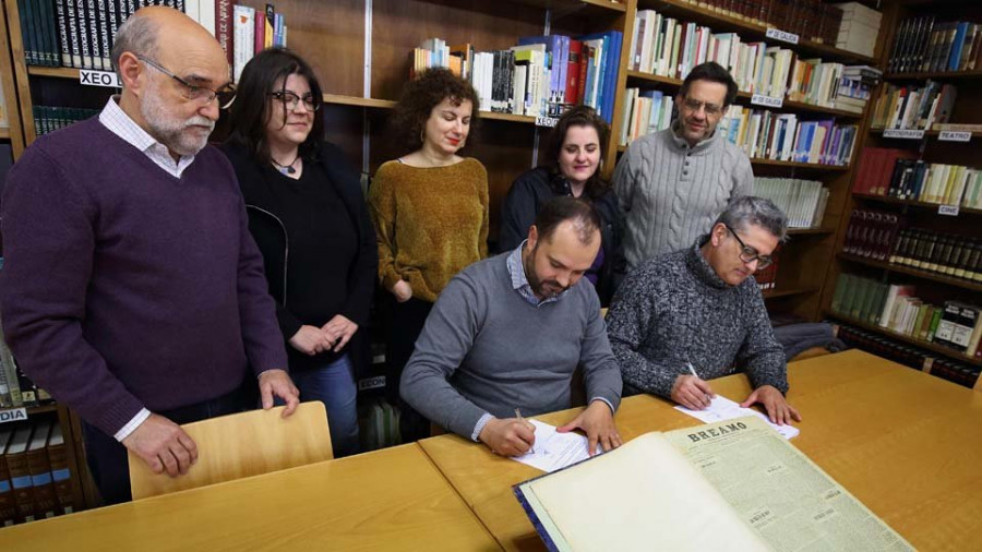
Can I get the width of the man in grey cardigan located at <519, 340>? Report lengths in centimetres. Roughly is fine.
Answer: 42 centimetres
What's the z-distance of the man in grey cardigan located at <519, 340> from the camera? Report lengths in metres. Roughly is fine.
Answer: 1.36 metres
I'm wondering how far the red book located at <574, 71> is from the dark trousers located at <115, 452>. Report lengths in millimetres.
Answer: 1733 millimetres
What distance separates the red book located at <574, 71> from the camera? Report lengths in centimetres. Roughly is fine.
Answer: 222 centimetres
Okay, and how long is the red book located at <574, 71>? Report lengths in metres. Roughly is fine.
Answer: 0.21 metres
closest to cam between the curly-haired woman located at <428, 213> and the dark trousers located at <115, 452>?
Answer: the dark trousers
